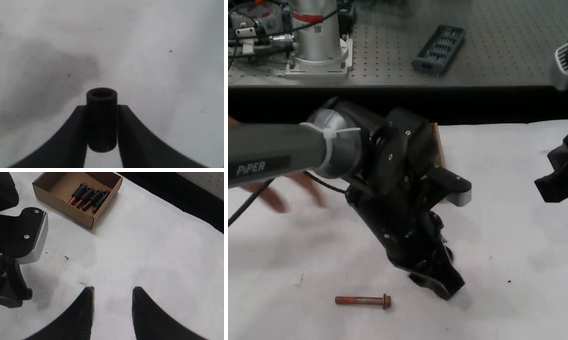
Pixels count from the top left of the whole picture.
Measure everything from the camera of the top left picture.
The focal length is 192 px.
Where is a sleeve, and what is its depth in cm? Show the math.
Location: (101, 132)
Edge pixels: (101, 87), (101, 152)
Size in pixels = 152 - 87 = 65 px
Physical size ≈ 3.8 cm
Distance = focal length * physical size / size in pixels = 192 * 3.8 / 65 = 11.2 cm
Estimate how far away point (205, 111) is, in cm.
23.1
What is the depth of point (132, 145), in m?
0.077
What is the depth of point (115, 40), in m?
0.188
